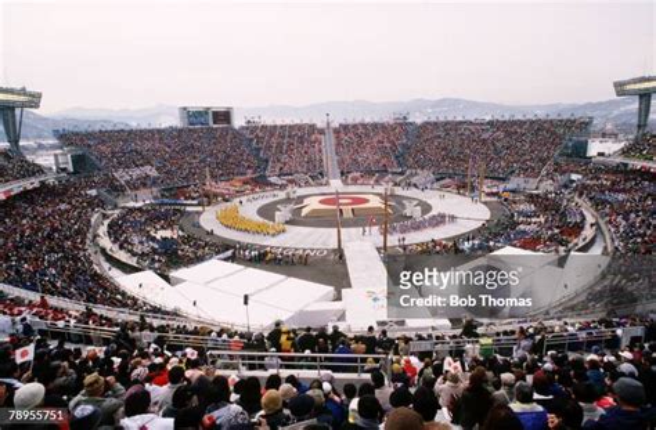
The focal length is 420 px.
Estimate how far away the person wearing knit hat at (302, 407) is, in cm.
505.9
